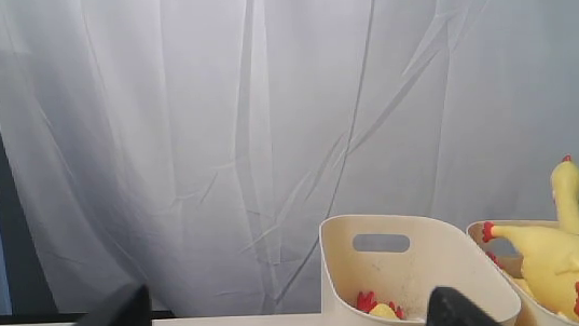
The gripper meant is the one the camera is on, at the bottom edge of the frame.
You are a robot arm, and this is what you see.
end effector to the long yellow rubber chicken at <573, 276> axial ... 12.5 in
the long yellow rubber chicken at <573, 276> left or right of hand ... right
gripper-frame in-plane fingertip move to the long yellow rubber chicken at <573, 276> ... 10.0 in right, 6.9 in down
